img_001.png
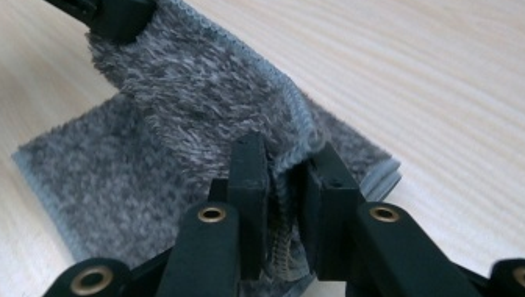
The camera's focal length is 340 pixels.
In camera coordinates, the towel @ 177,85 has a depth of 11.7 centimetres.
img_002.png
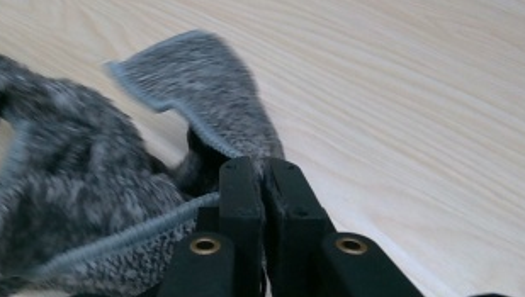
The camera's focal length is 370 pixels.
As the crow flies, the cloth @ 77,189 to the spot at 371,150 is 16.9 centimetres.
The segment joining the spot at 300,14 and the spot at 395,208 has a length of 17.6 centimetres.
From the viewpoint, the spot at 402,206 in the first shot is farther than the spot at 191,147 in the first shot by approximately 5.5 centimetres.
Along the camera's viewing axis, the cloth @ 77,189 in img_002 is 13.5 centimetres out.
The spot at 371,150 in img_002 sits 23.3 centimetres from the camera.
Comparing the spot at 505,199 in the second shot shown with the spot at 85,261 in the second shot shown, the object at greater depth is the spot at 505,199 in the second shot shown.
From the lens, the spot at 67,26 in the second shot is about 27.8 centimetres away.
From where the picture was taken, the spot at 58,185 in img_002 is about 12.7 centimetres away.
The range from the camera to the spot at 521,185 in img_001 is 17.7 centimetres.
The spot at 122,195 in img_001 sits 14.5 centimetres from the camera.
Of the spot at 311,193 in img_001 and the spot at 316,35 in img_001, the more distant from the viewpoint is the spot at 316,35 in img_001.
